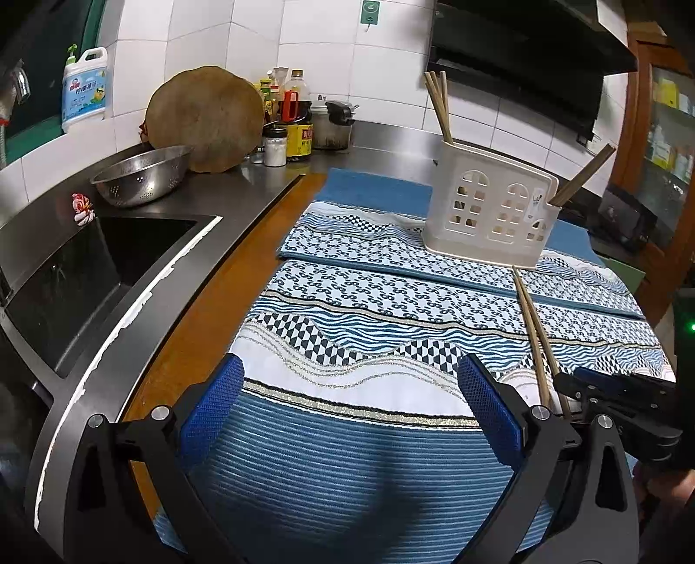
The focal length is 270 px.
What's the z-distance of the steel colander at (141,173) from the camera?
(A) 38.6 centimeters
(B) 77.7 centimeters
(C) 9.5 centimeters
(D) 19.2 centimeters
(A) 38.6 centimeters
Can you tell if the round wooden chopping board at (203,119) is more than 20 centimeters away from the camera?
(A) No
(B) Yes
(B) Yes
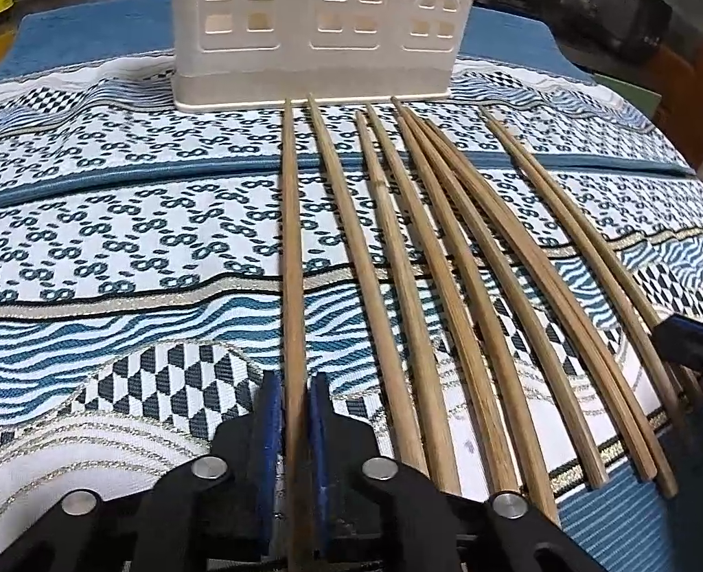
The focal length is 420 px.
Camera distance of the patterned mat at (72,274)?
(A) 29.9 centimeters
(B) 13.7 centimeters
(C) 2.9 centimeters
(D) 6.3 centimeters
(B) 13.7 centimeters
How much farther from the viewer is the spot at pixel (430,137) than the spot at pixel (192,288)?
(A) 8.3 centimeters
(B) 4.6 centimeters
(A) 8.3 centimeters
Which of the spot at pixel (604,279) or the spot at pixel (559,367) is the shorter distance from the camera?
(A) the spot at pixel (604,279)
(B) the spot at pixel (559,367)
(B) the spot at pixel (559,367)
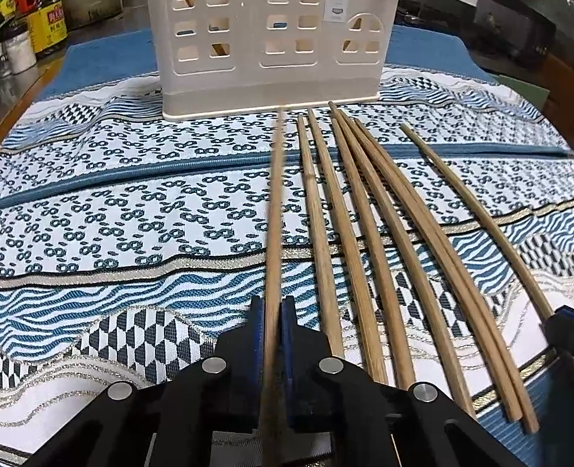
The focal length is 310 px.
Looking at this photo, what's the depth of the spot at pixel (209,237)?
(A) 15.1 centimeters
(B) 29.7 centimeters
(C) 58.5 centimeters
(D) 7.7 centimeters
(A) 15.1 centimeters
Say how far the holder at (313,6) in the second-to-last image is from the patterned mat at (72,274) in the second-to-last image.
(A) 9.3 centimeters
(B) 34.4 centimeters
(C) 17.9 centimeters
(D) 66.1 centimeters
(C) 17.9 centimeters
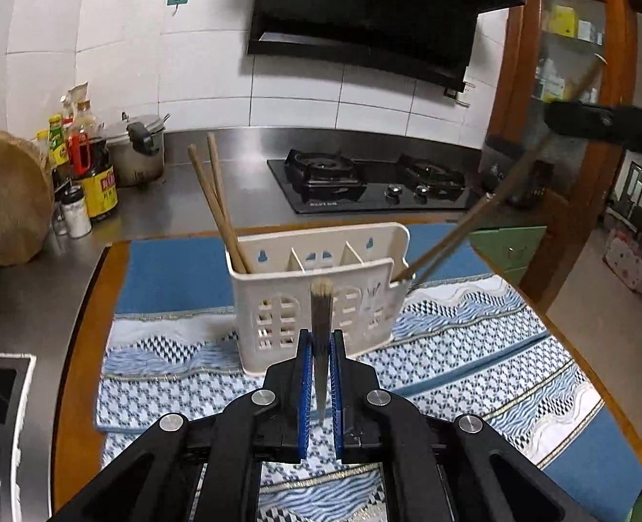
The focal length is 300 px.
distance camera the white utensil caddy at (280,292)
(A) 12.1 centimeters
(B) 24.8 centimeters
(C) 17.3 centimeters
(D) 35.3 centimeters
(B) 24.8 centimeters
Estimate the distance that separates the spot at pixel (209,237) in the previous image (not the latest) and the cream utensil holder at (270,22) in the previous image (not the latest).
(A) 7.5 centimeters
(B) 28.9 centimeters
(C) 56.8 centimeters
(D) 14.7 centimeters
(D) 14.7 centimeters
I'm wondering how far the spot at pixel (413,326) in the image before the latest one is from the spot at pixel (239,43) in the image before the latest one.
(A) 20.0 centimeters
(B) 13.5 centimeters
(A) 20.0 centimeters
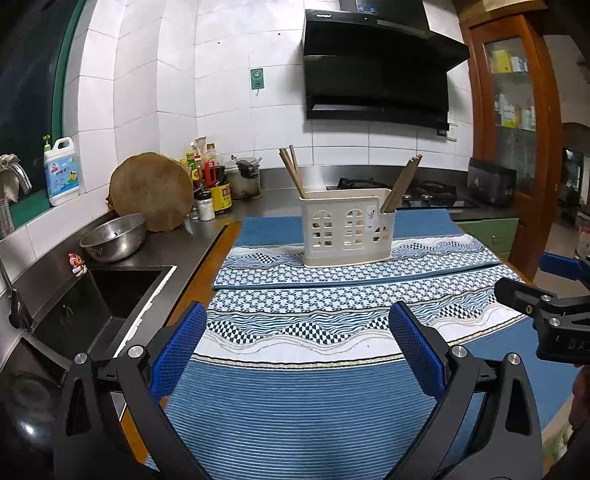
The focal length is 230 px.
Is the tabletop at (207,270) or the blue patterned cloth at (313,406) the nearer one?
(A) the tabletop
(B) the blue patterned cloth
(B) the blue patterned cloth
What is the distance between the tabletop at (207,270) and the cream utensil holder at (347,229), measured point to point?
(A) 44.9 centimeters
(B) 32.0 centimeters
(B) 32.0 centimeters
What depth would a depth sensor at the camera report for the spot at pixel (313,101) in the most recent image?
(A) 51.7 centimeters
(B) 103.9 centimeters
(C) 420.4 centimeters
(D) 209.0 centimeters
(B) 103.9 centimeters
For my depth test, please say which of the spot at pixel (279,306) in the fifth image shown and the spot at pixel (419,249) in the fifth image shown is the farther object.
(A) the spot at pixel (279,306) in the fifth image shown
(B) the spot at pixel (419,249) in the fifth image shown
(B) the spot at pixel (419,249) in the fifth image shown
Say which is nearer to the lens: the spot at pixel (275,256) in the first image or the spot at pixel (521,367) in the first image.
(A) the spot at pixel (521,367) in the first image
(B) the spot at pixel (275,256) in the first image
(A) the spot at pixel (521,367) in the first image
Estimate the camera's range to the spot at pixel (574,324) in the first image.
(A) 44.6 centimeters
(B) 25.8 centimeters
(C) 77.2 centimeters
(B) 25.8 centimeters
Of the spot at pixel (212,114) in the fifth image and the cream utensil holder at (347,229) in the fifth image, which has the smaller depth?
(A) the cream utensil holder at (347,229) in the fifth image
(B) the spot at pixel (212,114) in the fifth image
(A) the cream utensil holder at (347,229) in the fifth image
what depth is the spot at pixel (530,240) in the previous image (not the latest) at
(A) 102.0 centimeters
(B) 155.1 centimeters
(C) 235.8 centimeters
(A) 102.0 centimeters
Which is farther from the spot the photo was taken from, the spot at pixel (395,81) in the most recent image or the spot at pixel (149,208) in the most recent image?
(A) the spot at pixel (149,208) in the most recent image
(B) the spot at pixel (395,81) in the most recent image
(B) the spot at pixel (395,81) in the most recent image
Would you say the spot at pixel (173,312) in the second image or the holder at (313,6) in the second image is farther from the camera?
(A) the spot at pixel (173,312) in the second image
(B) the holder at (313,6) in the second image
(B) the holder at (313,6) in the second image
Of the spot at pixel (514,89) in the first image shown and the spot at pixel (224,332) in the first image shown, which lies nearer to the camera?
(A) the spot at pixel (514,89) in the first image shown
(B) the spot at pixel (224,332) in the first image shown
(B) the spot at pixel (224,332) in the first image shown
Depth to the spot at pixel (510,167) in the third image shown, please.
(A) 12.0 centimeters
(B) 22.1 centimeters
(B) 22.1 centimeters
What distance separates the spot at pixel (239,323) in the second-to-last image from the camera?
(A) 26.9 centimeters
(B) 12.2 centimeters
(A) 26.9 centimeters
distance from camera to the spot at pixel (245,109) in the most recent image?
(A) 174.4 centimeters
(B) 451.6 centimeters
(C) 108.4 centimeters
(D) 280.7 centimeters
(C) 108.4 centimeters
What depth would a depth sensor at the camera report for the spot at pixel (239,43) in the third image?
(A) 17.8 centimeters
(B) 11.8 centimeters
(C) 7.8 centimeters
(A) 17.8 centimeters
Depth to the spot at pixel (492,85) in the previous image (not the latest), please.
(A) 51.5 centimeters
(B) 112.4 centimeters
(B) 112.4 centimeters
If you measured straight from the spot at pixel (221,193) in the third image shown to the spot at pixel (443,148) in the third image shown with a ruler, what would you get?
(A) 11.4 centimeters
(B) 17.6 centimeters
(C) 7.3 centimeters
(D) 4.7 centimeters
(B) 17.6 centimeters
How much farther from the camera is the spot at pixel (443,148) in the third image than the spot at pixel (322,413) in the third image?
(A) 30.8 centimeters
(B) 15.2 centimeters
(B) 15.2 centimeters
